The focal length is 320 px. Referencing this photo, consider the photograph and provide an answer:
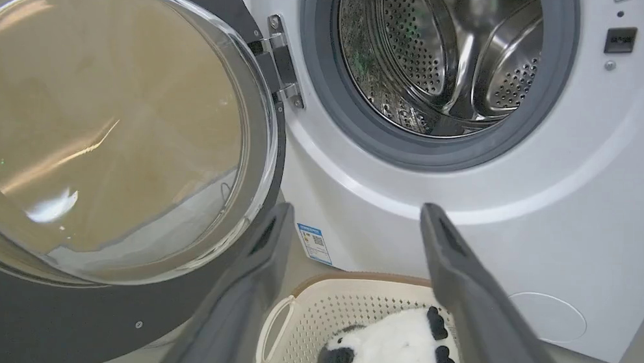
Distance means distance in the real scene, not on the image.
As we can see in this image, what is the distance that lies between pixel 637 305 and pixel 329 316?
45.2 cm

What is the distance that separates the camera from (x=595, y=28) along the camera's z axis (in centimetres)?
26.6

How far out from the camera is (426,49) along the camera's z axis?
73.5 centimetres

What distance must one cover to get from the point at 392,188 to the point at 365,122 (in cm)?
11.5

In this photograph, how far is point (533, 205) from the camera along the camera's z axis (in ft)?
1.225

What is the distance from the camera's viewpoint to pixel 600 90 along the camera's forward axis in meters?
0.285

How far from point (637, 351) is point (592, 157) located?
39.3cm

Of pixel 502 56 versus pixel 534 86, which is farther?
pixel 502 56

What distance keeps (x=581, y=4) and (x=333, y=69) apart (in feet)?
1.050

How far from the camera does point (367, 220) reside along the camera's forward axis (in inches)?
22.31

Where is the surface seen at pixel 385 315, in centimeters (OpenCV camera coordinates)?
(11.2, 23.8, 55.2)

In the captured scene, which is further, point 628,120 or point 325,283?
point 325,283

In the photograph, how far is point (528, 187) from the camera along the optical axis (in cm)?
37.7

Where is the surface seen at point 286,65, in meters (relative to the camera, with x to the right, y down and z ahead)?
(-0.054, -0.178, 0.504)

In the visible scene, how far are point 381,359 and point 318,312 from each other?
0.155 m

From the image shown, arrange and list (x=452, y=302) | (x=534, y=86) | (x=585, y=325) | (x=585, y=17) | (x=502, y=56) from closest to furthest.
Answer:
(x=452, y=302), (x=585, y=17), (x=534, y=86), (x=585, y=325), (x=502, y=56)

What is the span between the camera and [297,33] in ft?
1.549

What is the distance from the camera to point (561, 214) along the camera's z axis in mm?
352

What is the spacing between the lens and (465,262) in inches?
3.18

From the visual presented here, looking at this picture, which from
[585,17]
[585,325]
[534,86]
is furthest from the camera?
[585,325]

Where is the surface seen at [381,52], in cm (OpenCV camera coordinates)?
(15.0, -32.3, 80.0)

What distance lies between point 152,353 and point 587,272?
81.4 cm

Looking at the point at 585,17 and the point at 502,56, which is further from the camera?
the point at 502,56
